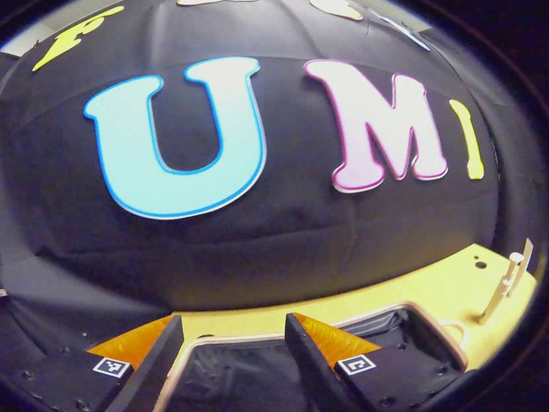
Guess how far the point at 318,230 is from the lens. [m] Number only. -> 0.396
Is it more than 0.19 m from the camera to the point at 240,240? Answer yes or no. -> yes
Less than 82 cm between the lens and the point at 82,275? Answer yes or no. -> yes
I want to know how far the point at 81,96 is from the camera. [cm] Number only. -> 23.0
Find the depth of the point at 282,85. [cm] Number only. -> 29.5
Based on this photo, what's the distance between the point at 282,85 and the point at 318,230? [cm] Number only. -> 29.9
